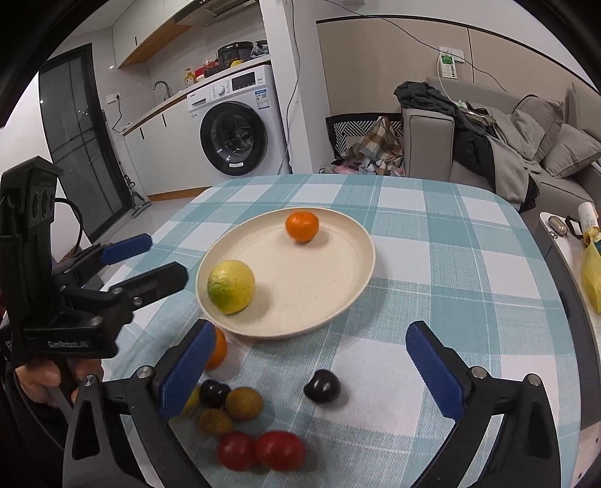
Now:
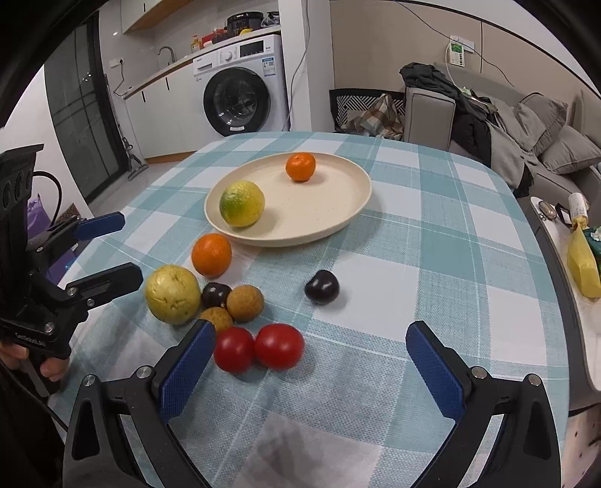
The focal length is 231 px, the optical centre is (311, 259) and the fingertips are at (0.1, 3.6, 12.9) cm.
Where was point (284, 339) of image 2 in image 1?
[283, 445]
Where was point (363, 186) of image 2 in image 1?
[366, 251]
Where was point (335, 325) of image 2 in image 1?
[337, 423]
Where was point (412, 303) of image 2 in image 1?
[420, 392]
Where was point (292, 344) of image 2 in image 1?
[292, 449]
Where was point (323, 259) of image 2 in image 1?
[324, 347]
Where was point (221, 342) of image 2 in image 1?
[223, 447]
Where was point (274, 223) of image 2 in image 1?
[268, 304]
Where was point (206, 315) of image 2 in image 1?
[206, 417]
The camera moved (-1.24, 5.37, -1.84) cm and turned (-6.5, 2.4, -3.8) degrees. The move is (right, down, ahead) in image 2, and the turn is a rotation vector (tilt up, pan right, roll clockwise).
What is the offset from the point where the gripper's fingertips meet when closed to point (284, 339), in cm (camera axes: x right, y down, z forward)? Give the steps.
Match in image 1: (283, 445)
Lens distortion: too large to triangulate
Depth by eye: about 13.3 cm
Right of the camera: about -1.6 cm
Down from the camera: about 4.8 cm
Offset = (right, down, depth) - fingertips = (-1.6, 4.8, 13.3) - (0.1, 3.6, 12.9) = (-1.7, 1.2, 0.4) cm
Is that point where the fingertips would close? maybe
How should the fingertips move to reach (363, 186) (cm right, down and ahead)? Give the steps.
Match in image 1: (366, 251)
Lens distortion: too large to triangulate
Depth by eye: about 25.7 cm
Right of the camera: about 6.1 cm
Down from the camera: about -8.6 cm
Offset = (right, down, depth) - fingertips = (6.1, -8.6, 25.7) - (0.1, 3.6, 12.9) = (6.0, -12.2, 12.8) cm
Is that point where the fingertips would close? no
